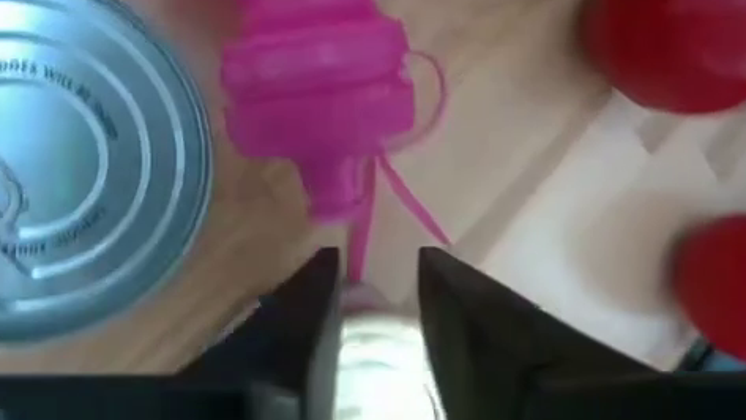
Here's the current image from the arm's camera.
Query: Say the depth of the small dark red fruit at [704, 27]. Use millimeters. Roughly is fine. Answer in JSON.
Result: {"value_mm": 153}
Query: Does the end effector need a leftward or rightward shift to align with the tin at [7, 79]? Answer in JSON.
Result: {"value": "left"}
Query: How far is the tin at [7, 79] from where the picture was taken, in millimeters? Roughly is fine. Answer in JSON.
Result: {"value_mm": 111}
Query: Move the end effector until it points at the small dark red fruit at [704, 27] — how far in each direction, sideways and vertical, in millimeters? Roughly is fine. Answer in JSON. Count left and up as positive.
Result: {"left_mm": -101, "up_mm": 47}
